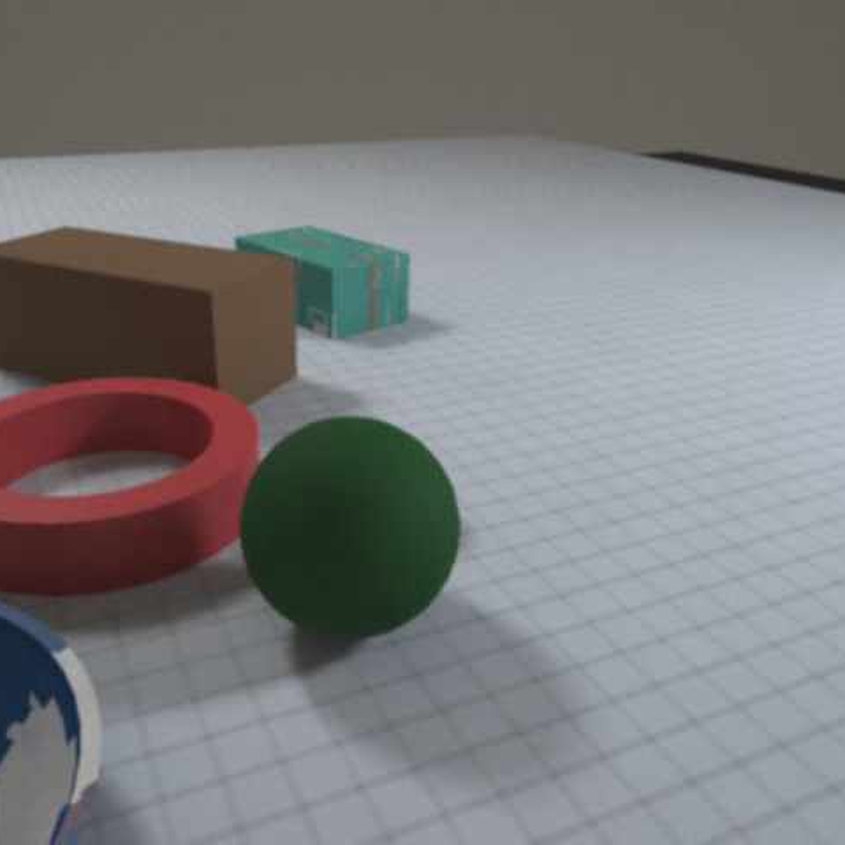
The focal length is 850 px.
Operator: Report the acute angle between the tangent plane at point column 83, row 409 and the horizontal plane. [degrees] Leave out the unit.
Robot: 90
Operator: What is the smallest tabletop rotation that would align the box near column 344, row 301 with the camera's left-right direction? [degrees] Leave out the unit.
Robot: 47
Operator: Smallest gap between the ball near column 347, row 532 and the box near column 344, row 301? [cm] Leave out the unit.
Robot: 19.6
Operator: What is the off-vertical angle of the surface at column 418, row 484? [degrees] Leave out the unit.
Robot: 41
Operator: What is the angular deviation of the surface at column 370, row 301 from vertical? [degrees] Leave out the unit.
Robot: 0
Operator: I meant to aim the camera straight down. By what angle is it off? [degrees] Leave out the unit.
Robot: 65
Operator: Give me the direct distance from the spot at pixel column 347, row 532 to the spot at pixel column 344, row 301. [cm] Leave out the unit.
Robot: 25.4
